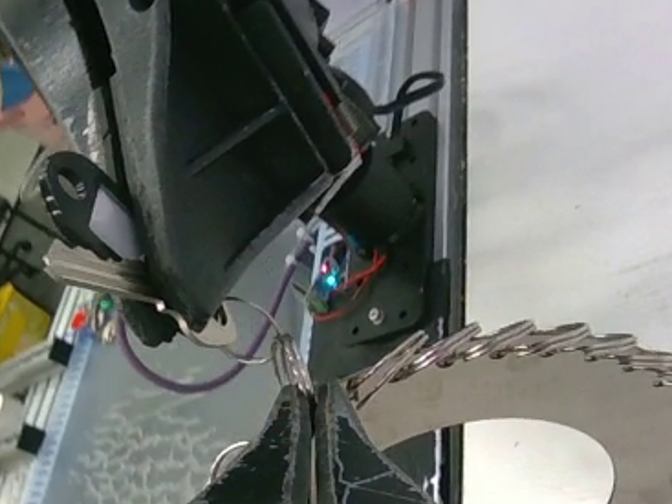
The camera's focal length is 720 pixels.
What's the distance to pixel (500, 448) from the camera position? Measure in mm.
Roughly 379mm.
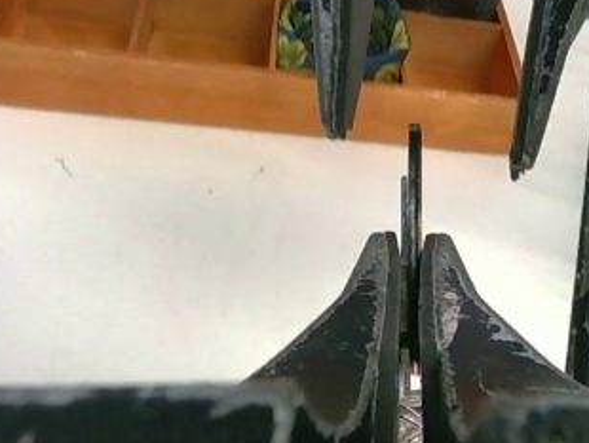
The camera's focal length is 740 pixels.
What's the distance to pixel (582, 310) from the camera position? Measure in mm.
Roughly 427mm.
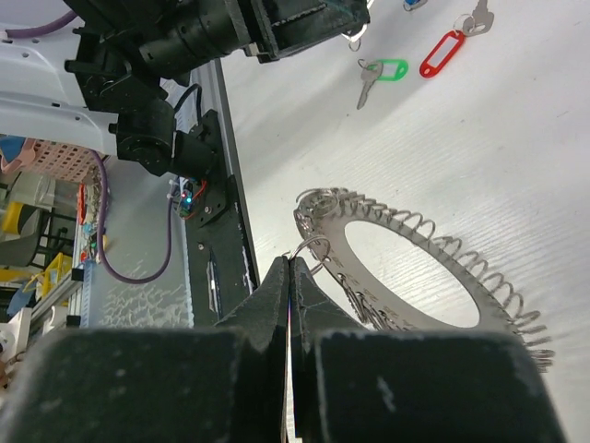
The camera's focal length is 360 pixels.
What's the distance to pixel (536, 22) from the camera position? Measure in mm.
Roughly 288mm.
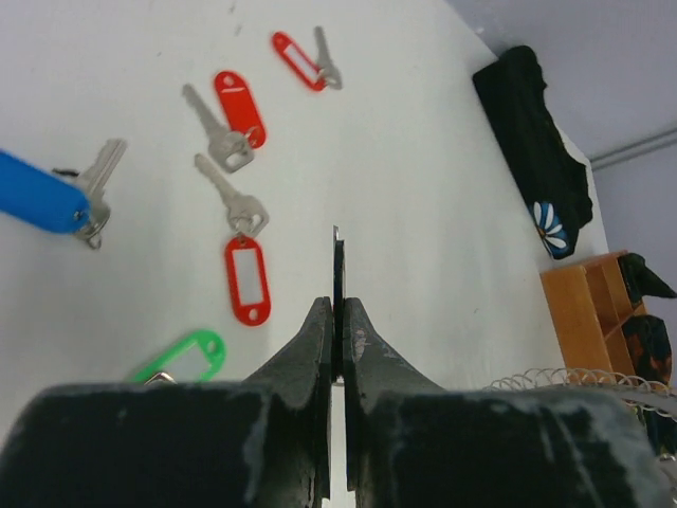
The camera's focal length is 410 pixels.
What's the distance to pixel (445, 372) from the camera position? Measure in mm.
Roughly 324mm.
